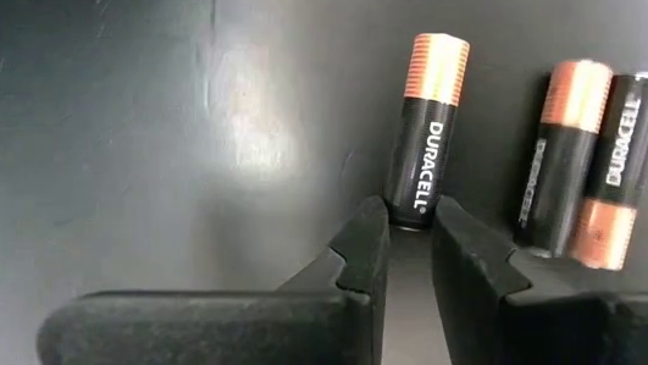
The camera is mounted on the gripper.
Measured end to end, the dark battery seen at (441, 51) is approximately 48 millimetres.
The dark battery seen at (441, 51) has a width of 13 millimetres.
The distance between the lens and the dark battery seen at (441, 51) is 98 millimetres.
